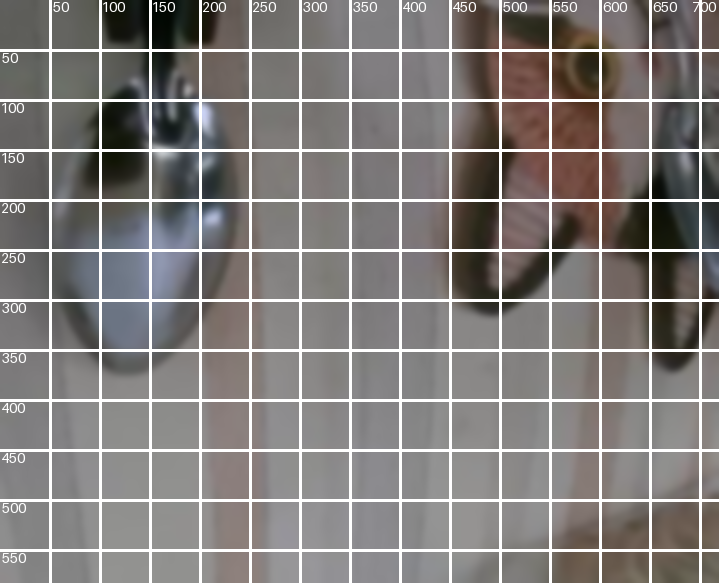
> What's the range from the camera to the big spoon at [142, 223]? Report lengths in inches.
4.4
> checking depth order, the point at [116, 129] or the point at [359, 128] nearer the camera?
point at [116, 129]
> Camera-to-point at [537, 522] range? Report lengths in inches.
6.6
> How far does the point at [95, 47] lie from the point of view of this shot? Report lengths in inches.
4.3
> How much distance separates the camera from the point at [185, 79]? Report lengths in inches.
4.6
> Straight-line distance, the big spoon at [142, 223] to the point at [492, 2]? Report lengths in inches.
3.5
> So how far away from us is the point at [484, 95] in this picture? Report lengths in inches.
5.4
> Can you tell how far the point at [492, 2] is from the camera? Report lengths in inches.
5.3
